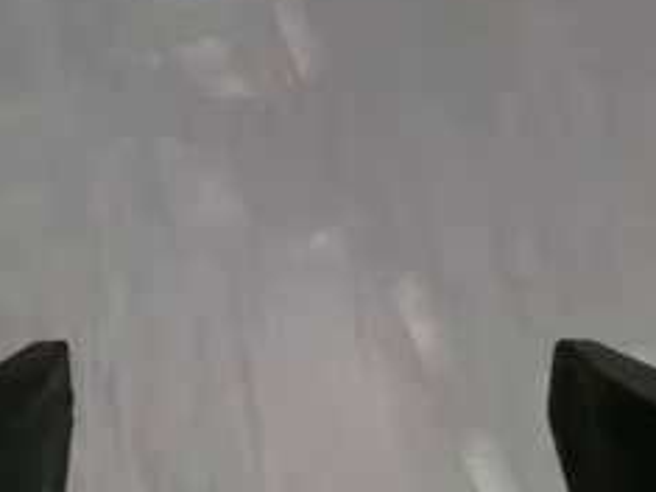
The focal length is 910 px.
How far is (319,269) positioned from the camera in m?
0.21

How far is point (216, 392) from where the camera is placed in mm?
197

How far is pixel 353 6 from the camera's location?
0.26 metres

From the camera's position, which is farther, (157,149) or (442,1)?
(442,1)

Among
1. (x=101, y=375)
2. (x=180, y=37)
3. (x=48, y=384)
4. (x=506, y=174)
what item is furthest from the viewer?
(x=180, y=37)

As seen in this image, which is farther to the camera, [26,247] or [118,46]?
[118,46]

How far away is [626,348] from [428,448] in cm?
5.0

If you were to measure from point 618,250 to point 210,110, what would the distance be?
0.344ft

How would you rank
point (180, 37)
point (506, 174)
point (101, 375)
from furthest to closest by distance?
point (180, 37) > point (506, 174) > point (101, 375)

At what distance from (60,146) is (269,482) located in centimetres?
10.3

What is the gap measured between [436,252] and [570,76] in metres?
0.07

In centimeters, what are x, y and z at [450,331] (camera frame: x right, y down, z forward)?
(2.6, 1.9, 20.7)

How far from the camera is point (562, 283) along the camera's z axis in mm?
213

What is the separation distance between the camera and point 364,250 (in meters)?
0.22

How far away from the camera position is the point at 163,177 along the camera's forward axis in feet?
0.74

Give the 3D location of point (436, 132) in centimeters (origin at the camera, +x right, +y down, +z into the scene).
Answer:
(2.7, -2.9, 23.4)

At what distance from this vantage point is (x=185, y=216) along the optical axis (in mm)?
220

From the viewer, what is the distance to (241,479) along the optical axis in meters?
0.19

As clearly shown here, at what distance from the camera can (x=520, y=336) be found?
0.678 ft

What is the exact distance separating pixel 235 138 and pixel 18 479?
0.16m

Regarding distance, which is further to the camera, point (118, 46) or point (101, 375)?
point (118, 46)

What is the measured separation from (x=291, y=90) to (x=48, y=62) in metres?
0.07

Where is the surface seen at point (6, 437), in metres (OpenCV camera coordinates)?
(-0.029, 0.017, 0.080)
